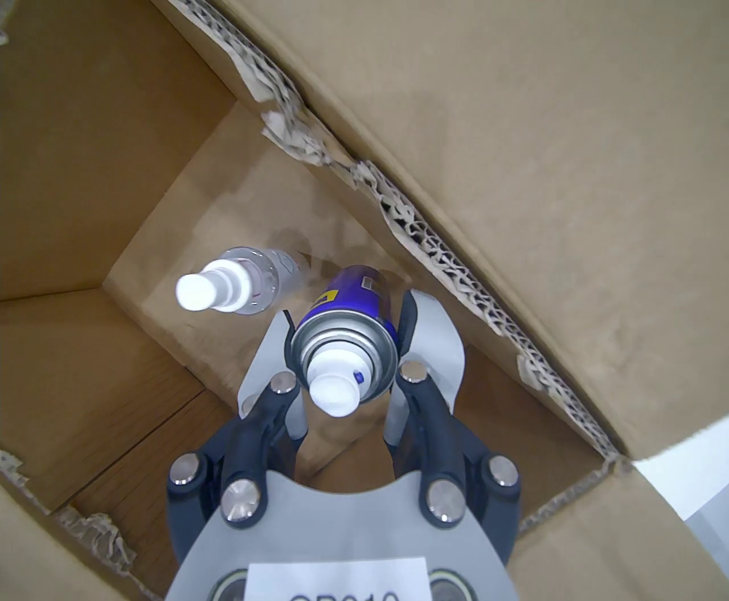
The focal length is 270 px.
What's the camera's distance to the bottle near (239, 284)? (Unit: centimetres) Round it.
I'd estimate 13 centimetres.
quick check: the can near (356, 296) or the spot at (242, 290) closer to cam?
The can near (356, 296) sits closer.
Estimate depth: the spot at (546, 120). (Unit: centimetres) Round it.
Looks like 7 centimetres.
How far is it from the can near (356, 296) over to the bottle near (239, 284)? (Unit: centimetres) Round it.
Straight line: 6 centimetres.
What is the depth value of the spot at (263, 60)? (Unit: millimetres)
Its depth is about 78 millimetres.
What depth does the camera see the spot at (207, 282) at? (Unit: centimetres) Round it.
It's about 11 centimetres away.
